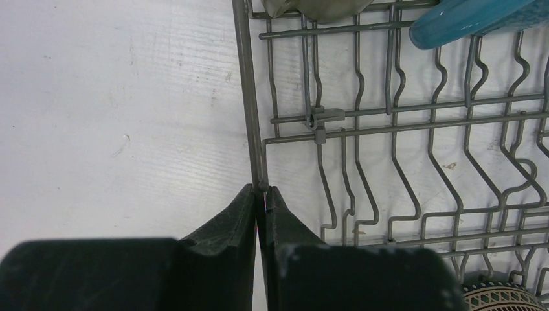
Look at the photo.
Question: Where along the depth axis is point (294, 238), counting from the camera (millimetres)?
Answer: I'd estimate 79 mm.

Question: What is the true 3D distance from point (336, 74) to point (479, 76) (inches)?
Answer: I'd say 4 in.

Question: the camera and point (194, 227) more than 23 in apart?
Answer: no

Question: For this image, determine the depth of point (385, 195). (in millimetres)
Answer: About 232 mm.

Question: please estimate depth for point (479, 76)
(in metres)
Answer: Roughly 0.20 m.

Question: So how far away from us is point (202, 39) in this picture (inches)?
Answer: Point (202, 39) sits about 8 in away.

